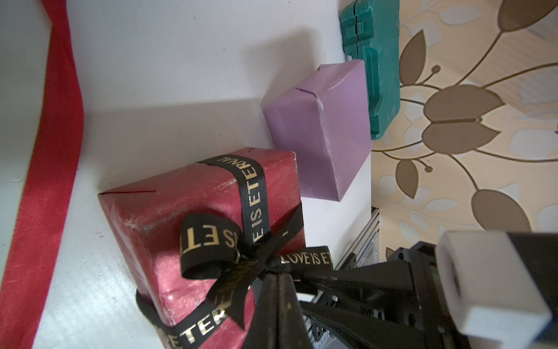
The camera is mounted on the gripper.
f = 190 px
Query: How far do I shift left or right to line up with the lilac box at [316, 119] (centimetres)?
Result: right by 4.0cm
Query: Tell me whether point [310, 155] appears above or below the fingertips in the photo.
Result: above
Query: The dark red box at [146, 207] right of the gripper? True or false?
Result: false
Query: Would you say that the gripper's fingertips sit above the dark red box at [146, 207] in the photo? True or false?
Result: false
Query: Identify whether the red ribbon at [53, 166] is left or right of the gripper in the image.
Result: left
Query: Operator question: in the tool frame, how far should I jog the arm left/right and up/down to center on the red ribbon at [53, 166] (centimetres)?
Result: left by 14.1cm, up by 3.7cm
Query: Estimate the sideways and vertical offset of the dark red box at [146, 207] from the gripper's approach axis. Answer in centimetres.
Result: left by 7.0cm, up by 2.7cm
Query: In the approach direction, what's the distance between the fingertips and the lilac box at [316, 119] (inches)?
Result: 5.6in
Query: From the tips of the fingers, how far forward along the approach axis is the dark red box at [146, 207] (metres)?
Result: 0.022m
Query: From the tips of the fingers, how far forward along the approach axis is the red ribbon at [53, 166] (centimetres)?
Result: 4.8cm
